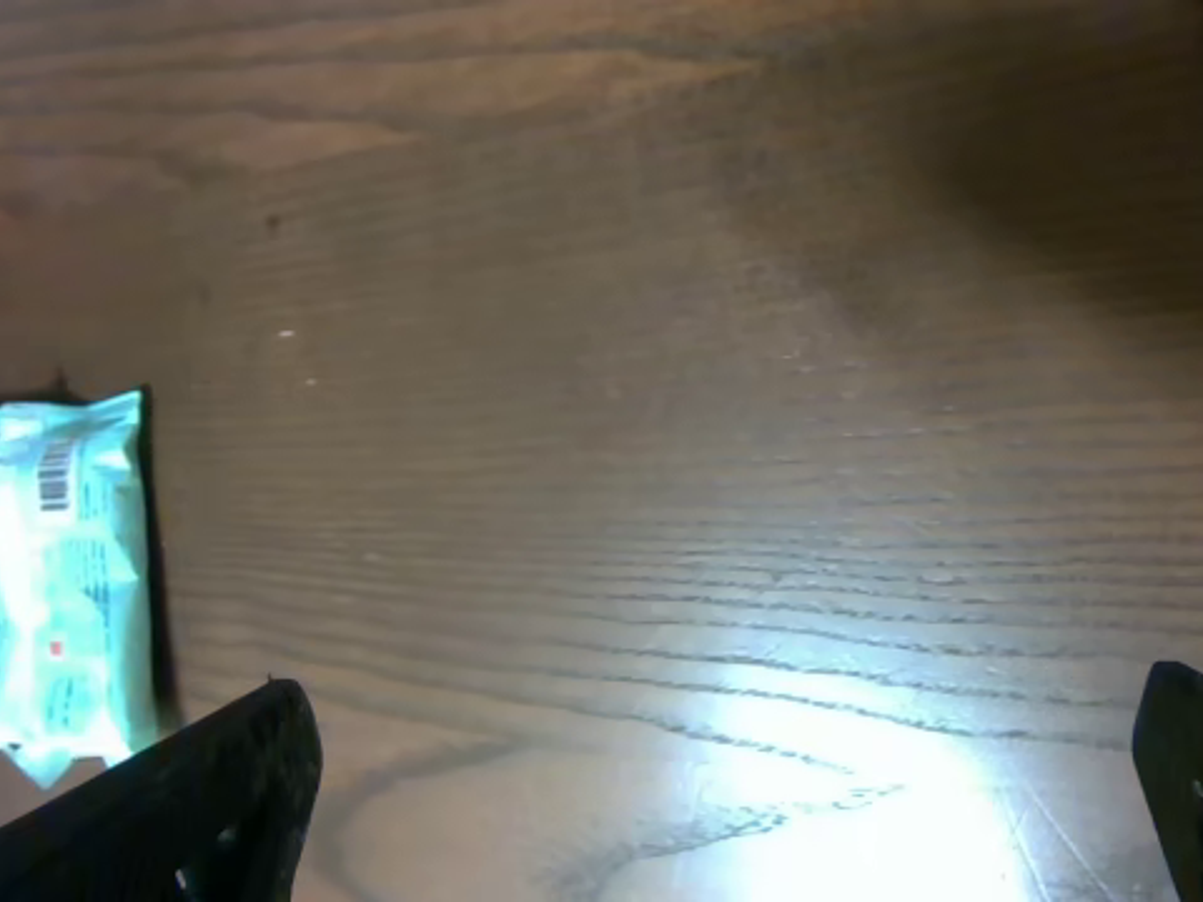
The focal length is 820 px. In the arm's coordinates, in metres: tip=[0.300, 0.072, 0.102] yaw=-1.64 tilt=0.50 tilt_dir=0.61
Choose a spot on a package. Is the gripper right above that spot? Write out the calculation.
Package: pixel (51, 675)
Where the gripper would land: (861, 569)
Gap right in the image ~ -0.268 m
Gap up in the image ~ -0.051 m
Image right, in the arm's axes = (cos(yaw), sin(yaw)) = (cos(-1.64), sin(-1.64)) = (-0.069, -0.998)
Image up, in the arm's axes = (-sin(yaw), cos(yaw)) = (0.998, -0.069)
Move = gap right * image right + gap up * image up = -0.268 * (-0.069, -0.998) + (-0.051) * (0.998, -0.069) = (-0.032, 0.271) m
Target = tip + move = (0.300, 0.072) + (-0.032, 0.271) = (0.268, 0.343) m
Distance to move = sqrt((-0.032)**2 + 0.271**2) = 0.273 m
Lined up (within 0.02 m)? 0.273 >= 0.02, so no
